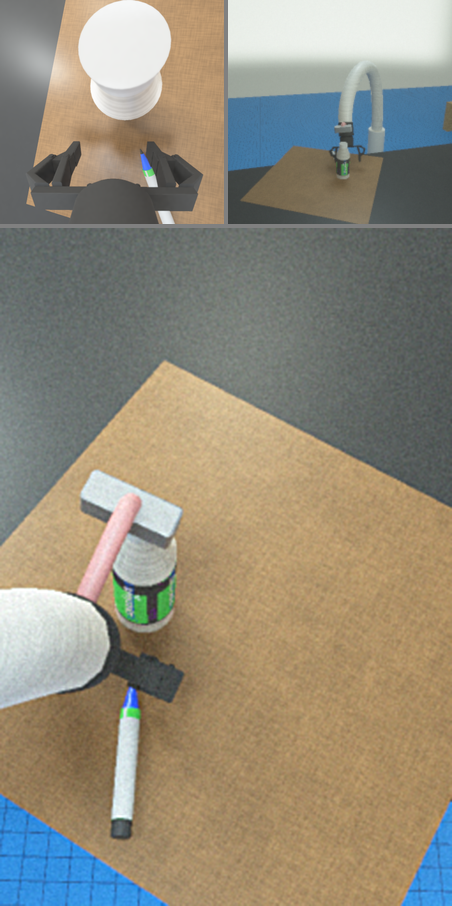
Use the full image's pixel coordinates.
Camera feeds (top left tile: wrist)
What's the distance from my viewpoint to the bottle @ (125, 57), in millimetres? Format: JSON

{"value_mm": 35}

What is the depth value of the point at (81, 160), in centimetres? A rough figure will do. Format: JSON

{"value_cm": 18}

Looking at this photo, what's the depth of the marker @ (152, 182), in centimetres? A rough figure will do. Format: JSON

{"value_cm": 15}

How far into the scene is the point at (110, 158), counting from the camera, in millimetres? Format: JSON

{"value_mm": 172}

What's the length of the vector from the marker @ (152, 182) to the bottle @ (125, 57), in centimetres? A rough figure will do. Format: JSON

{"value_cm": 17}

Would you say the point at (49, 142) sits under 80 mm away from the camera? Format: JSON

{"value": false}

